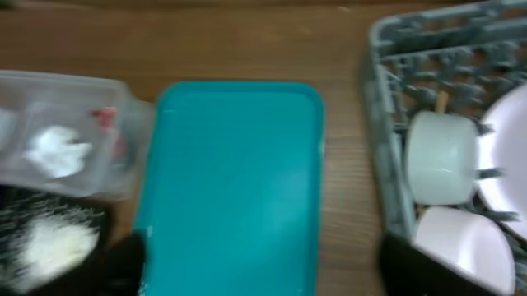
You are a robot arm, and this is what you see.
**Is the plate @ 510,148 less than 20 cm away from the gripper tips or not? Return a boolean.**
false

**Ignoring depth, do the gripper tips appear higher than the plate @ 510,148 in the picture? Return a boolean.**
false

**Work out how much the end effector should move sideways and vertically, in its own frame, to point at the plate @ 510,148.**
right 32.0 cm and down 7.2 cm

